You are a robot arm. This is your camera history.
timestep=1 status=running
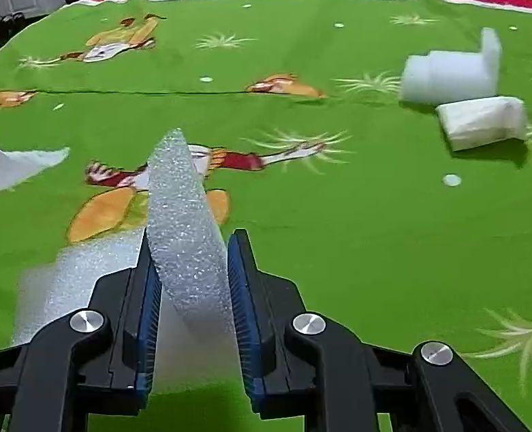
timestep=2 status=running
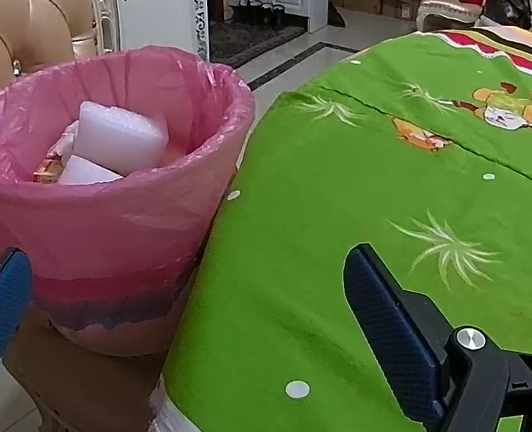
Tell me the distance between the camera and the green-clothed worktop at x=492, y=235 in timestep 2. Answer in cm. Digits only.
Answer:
25.8
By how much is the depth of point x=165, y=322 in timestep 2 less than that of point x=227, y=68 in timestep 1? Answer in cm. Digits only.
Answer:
10.7
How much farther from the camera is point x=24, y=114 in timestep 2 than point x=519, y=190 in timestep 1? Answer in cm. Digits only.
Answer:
8.9
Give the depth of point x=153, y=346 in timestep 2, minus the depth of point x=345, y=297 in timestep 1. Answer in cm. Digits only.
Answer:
9.1
